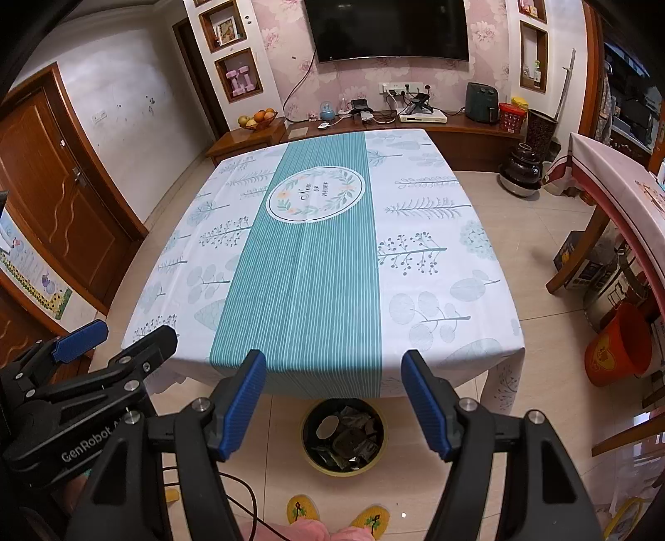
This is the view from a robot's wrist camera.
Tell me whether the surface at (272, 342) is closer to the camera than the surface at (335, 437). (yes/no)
Yes.
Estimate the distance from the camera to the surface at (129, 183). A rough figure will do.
Judging by eye, the surface at (129, 183) is 1630 mm from the camera.
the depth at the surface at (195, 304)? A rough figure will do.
Relative to the camera, the surface at (195, 304) sits at a depth of 370 mm.
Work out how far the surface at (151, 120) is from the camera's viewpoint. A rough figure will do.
The distance between the camera and the surface at (151, 120) comes out to 1700 mm.
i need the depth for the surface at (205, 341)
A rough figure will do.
The distance between the lens and the surface at (205, 341) is 328 mm.
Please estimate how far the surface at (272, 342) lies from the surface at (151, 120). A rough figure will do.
The actual distance between the surface at (272, 342) and the surface at (151, 120) is close to 2911 mm.
